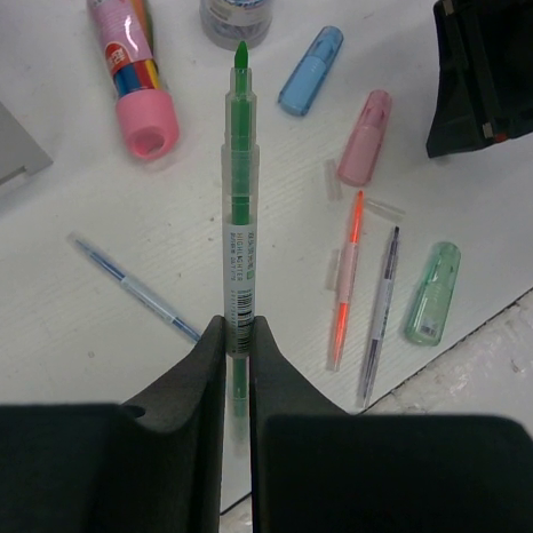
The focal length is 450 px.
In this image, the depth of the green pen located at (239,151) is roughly 11.4 cm.
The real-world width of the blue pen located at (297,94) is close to 2.4 cm.
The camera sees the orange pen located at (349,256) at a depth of 35.0 cm.
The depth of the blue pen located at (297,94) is 35.4 cm.
